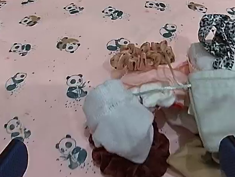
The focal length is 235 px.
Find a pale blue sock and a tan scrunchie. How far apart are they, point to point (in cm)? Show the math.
Pale blue sock: at (118, 123), depth ≈ 17.1 cm
Tan scrunchie: at (141, 57), depth ≈ 27.0 cm
Difference across the image ≈ 6.1 cm
Depth difference = 27.0 − 17.1 = 9.9 cm
Distance = √(difference across the image² + depth difference²) = √(6.1² + 9.9²) = 11.6 cm
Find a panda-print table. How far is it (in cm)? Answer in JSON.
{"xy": [27, 89], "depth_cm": 27.3}
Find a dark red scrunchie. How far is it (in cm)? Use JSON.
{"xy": [136, 168], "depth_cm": 19.4}
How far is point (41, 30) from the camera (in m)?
0.347
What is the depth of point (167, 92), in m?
0.207
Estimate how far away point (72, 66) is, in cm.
29.7
